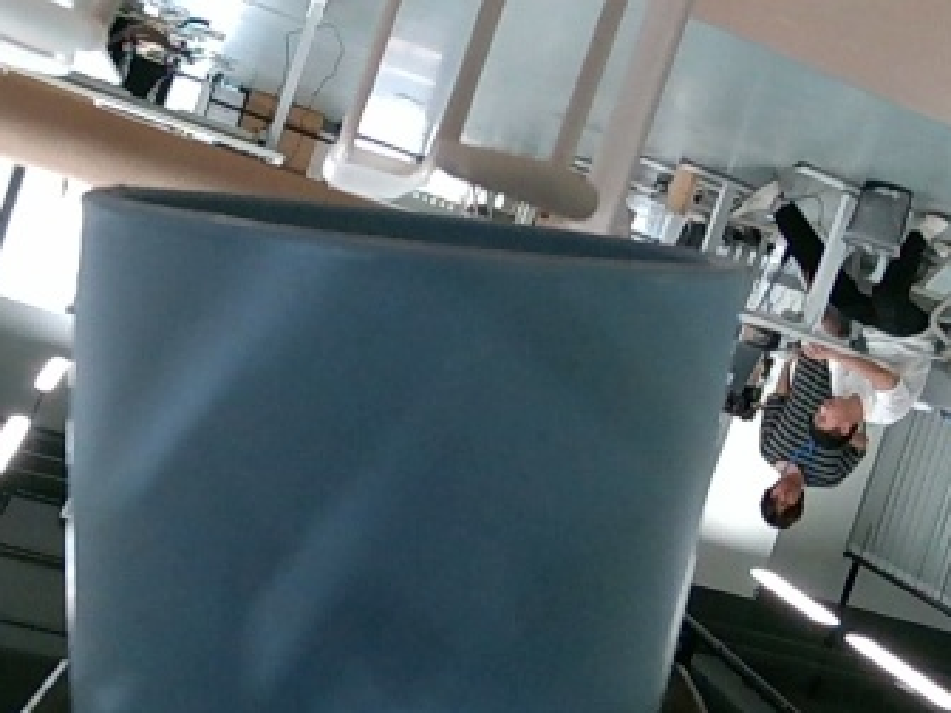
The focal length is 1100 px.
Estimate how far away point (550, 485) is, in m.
0.099
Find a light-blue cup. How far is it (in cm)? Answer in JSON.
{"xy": [394, 451], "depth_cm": 9.4}
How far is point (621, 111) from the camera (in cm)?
18.6
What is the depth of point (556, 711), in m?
0.106
